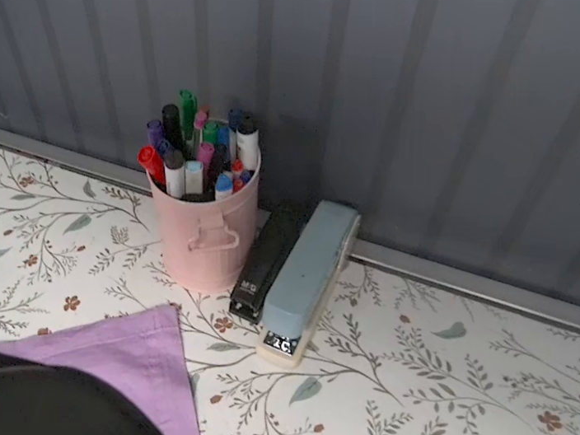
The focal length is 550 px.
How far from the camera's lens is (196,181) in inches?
16.88

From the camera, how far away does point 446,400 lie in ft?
1.525

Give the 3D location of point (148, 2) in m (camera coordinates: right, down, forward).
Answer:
(-0.124, -0.169, 0.484)

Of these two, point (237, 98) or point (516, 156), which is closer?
point (516, 156)

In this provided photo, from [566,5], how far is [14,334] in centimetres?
47.0

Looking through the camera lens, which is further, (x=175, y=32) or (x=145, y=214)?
(x=145, y=214)

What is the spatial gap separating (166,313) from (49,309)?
4.48 inches

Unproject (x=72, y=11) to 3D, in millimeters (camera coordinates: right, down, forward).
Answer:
(-205, -179, 515)

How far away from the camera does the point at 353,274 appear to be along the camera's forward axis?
0.536 meters

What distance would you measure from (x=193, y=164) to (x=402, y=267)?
228 millimetres

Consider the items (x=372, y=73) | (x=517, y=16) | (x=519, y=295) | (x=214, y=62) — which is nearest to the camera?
(x=517, y=16)

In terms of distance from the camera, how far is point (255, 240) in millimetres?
508

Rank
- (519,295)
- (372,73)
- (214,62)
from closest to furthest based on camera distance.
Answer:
(372,73) → (214,62) → (519,295)

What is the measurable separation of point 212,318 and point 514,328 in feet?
0.835

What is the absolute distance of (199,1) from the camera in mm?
470

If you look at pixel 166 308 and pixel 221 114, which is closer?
pixel 166 308

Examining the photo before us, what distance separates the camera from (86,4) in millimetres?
504

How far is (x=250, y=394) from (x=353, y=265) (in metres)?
0.158

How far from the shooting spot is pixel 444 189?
517 millimetres

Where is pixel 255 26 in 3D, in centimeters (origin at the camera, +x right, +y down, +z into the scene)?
(-3.3, -13.9, 47.0)

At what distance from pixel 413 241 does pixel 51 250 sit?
35.6cm

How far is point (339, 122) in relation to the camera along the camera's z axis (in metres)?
0.506

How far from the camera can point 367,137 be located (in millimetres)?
508
